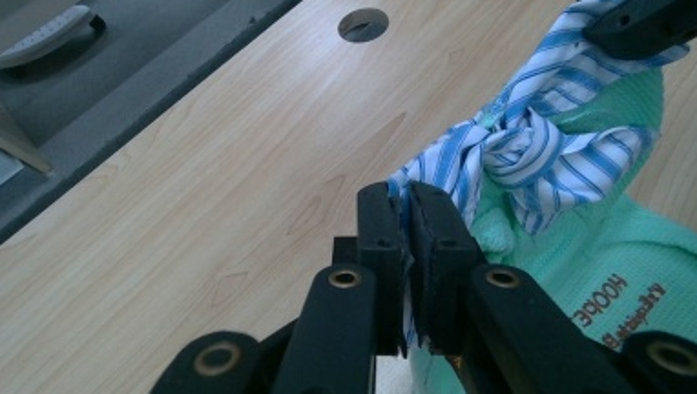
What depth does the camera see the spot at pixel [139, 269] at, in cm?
Approximately 29.5 cm.
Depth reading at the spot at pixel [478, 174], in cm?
Approximately 9.4 cm.
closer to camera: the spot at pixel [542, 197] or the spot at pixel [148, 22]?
The spot at pixel [542, 197].
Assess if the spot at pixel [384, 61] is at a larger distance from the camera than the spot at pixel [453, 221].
Yes.
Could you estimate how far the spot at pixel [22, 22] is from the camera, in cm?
Approximately 97.6 cm.
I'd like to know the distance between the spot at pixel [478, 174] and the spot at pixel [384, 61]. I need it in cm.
Approximately 27.8 cm.
